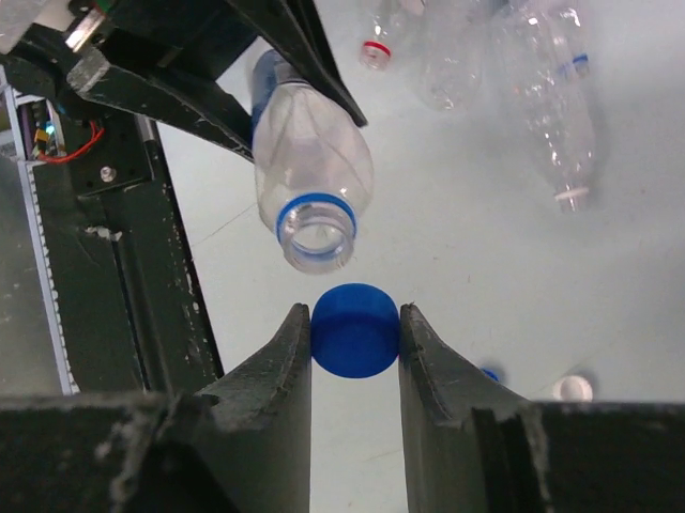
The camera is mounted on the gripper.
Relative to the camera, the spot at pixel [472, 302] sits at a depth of 17 inches.
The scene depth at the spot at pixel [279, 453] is 3 inches.
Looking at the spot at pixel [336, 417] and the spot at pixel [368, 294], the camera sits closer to the spot at pixel [368, 294].
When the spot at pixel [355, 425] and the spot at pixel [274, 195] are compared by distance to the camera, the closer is the spot at pixel [274, 195].
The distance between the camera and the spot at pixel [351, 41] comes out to 19 inches.
